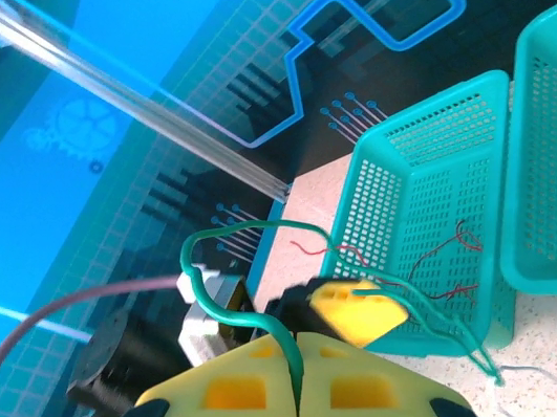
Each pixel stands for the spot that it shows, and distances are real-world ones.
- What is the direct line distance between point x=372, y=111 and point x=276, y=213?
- It comes to 0.440 meters.
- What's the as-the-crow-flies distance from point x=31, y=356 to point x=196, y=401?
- approx 0.872 meters
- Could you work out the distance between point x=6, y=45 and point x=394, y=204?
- That's roughly 0.847 meters.
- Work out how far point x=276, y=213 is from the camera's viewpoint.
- Estimated at 1.114 meters.
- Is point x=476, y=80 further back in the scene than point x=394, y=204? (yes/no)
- no
